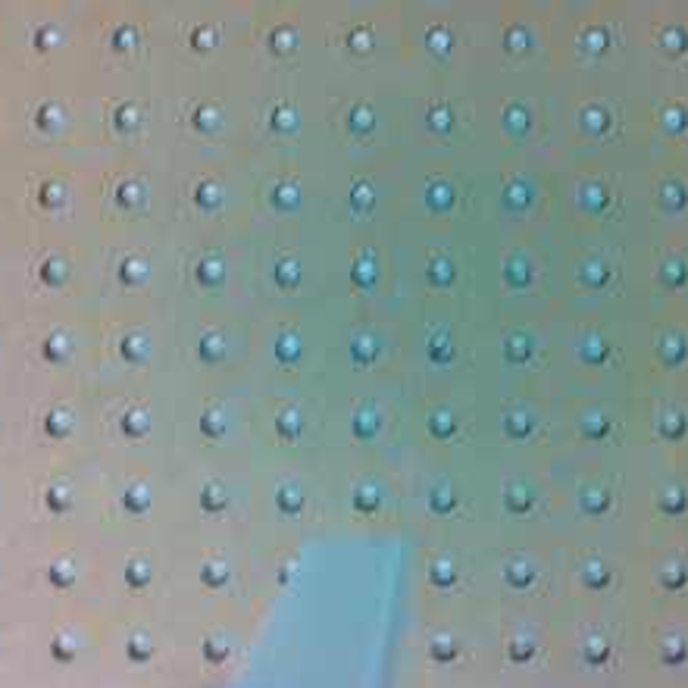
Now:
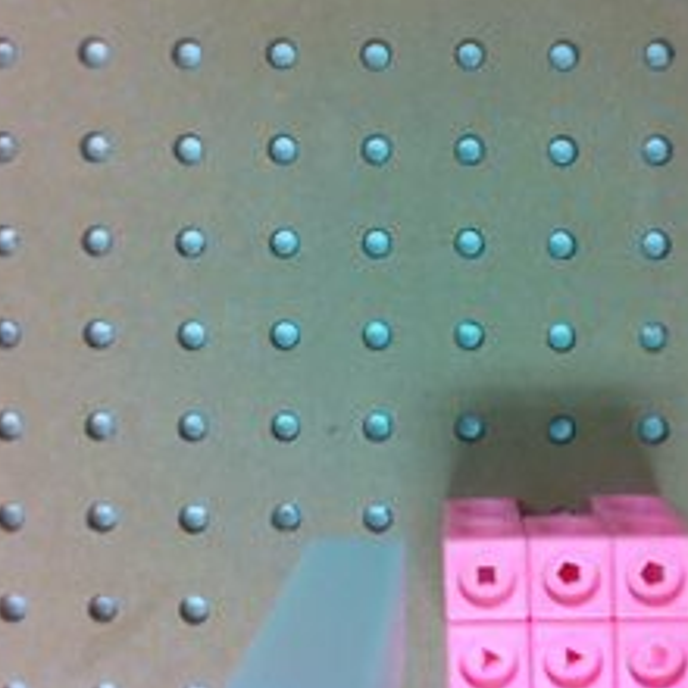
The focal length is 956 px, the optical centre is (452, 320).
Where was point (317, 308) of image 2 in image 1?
[88, 629]
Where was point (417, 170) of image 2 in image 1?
[170, 517]
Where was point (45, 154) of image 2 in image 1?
out of view
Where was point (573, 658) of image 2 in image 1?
out of view
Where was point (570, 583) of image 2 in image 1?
out of view
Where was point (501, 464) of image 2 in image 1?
out of view
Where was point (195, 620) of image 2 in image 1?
out of view
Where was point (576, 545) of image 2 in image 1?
out of view
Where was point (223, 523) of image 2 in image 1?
out of view
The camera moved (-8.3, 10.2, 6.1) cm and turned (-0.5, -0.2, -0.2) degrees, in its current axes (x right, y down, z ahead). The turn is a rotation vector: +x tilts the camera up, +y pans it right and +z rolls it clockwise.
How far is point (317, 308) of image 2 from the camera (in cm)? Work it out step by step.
Same point in image 1: (88, 629)
Lens distortion: small
With the camera's turn undone = (88, 629) rotated by (0.5, 0.2, 0.2) degrees = (92, 618)
Parallax in y = 618 − 308 = 310 px
Pixels from centre = 618 − 320 = 298 px
Depth = (focal length × move down − pixels from centre × move ahead) / parallax = (956 × 10.2 − 298 × 6.1) / 310 = (9751.2 − 1817.8) / 310 = 7933.4 / 310 = 25.6 cm
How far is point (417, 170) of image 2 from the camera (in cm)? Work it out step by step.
Same point in image 1: (170, 517)
Lens distortion: small
With the camera's turn undone = (170, 517) rotated by (0.5, 0.2, 0.2) degrees = (173, 507)
Parallax in y = 507 − 170 = 337 px
Pixels from centre = 507 − 320 = 187 px
Depth = (focal length × move down − pixels from centre × move ahead) / parallax = (956 × 10.2 − 187 × 6.1) / 337 = (9751.2 − 1140.7) / 337 = 8610.5 / 337 = 25.6 cm
